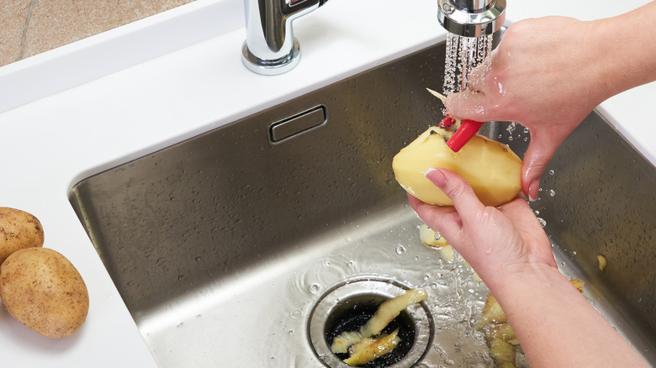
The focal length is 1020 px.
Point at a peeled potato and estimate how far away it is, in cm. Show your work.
Position in the image: (466, 162)
Opposite edges: (392, 162), (520, 174)
Size in the image = √((520 − 392)² + (174 − 162)²) = 129 px
Physical size ≈ 10.0 cm
Distance from the camera = focal length × physical size / size in the image = 1020 × 10.0 / 129 = 79.1 cm
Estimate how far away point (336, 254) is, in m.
0.99
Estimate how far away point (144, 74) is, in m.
0.90
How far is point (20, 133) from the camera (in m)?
0.85
